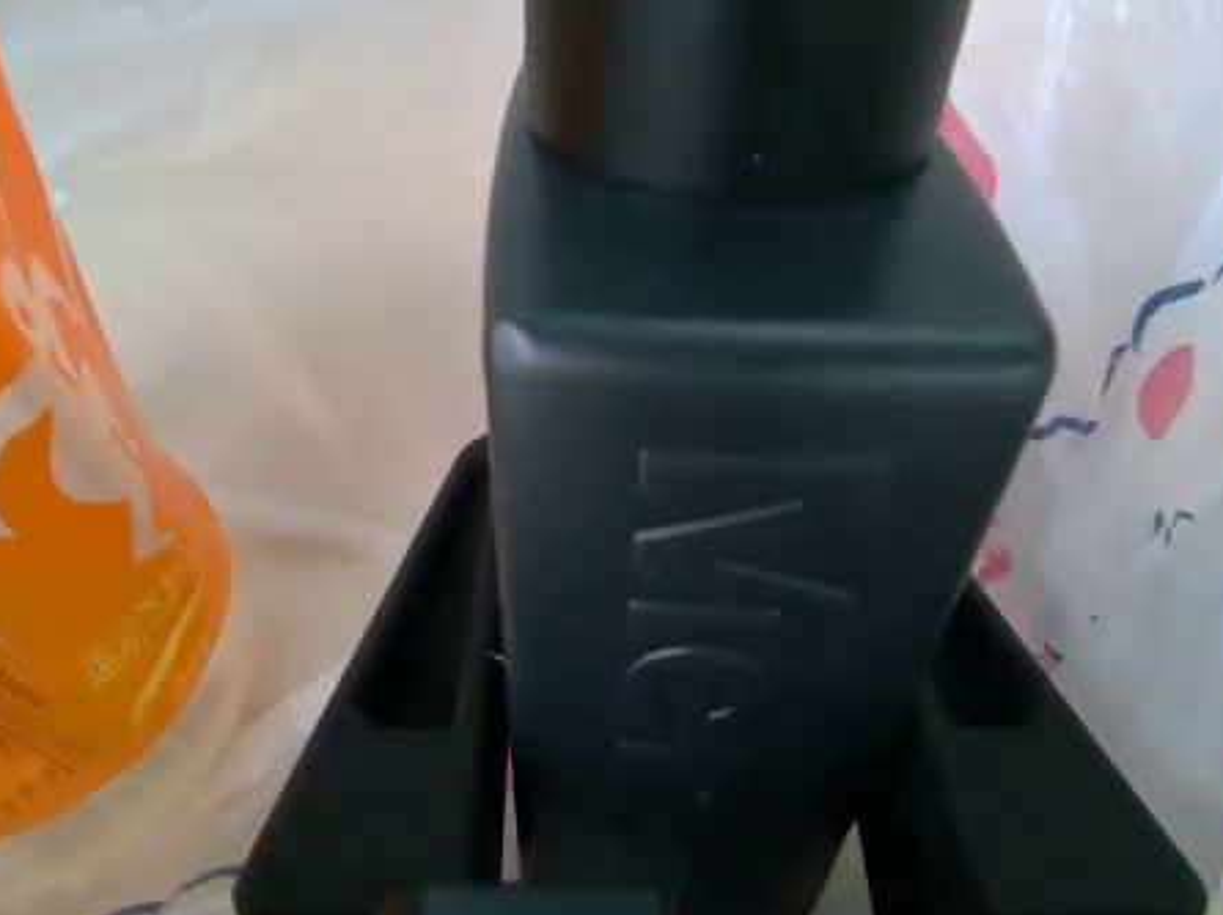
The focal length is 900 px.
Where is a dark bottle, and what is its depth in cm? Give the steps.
Position in the image: (773, 331)
Opposite edges: (496, 475), (1007, 475)
Size in pixels = 1007 − 496 = 511 px
Actual size ≈ 3.5 cm
Distance from the camera = focal length × actual size / size in pixels = 900 × 3.5 / 511 = 6.2 cm
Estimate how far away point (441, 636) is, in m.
0.092
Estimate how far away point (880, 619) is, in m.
0.070
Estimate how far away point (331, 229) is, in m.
0.208
